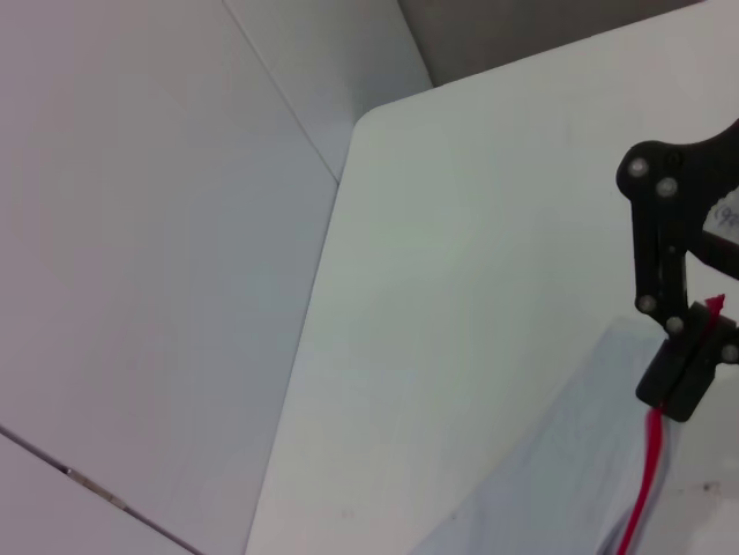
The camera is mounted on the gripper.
### Out of pixel (589, 485) and pixel (374, 368), which one is the farther away? Answer in a sentence.
As for pixel (589, 485) and pixel (374, 368), the farther away is pixel (374, 368).

### What's the range from the camera to pixel (557, 359)? In mm, please. Tell me briefly.
The scene depth at pixel (557, 359) is 481 millimetres.

### Seen from the camera, which is farther off, pixel (300, 349) or the zipper at pixel (647, 487)? Answer in a sentence.
In this photo, of pixel (300, 349) and the zipper at pixel (647, 487), the more distant one is pixel (300, 349).

### Please tell me the depth of pixel (609, 386) as seen from the camera. In mm, please. Answer in a sentence.
Judging by eye, pixel (609, 386) is 450 millimetres from the camera.

### Which is the closer of the two, pixel (379, 198) or pixel (639, 487)? Answer in a sentence.
Of pixel (379, 198) and pixel (639, 487), the one in front from the camera's view is pixel (639, 487).

### How far is it from the zipper at pixel (647, 487) over to pixel (609, 386)? In mm, please. Answer in a sentence.
Measured in 3D, the distance from the zipper at pixel (647, 487) to pixel (609, 386) is 70 millimetres.

